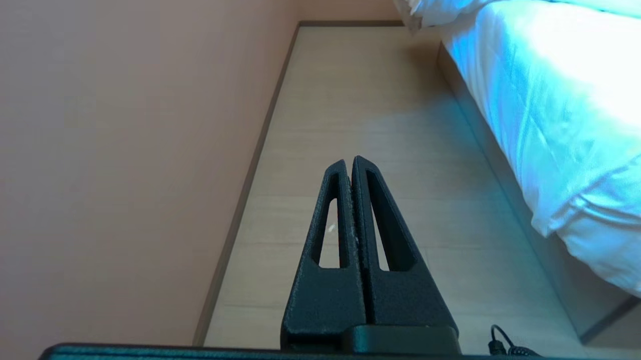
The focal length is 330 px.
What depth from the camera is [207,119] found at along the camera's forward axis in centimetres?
78.8

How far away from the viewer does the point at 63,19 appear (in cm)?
37.6

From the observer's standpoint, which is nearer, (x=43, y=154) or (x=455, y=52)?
(x=43, y=154)

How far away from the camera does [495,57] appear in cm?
82.6

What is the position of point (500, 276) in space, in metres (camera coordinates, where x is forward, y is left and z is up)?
(0.874, -0.481, -0.248)

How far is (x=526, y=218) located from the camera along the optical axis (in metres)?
0.952

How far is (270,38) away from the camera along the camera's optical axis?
142.6 centimetres

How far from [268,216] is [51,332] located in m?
0.692

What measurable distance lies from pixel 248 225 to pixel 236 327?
12.36 inches

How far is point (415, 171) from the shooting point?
3.897 ft

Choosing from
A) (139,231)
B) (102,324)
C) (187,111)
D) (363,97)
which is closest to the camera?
(102,324)

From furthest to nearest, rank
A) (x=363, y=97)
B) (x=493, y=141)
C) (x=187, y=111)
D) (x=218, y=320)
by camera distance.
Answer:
(x=363, y=97) → (x=493, y=141) → (x=218, y=320) → (x=187, y=111)

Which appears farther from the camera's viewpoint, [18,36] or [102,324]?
[102,324]

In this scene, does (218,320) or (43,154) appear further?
(218,320)

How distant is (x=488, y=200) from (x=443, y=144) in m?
0.319

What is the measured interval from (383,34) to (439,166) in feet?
4.451

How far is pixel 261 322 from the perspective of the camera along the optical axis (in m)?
0.803

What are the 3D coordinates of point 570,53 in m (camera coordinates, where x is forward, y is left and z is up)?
(0.595, -0.457, 0.242)

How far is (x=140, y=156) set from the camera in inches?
20.87

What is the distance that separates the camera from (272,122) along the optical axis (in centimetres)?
142.9

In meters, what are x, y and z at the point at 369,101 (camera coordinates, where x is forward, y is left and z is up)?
(1.552, -0.228, 0.397)

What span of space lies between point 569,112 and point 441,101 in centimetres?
105.0

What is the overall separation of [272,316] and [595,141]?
738 millimetres
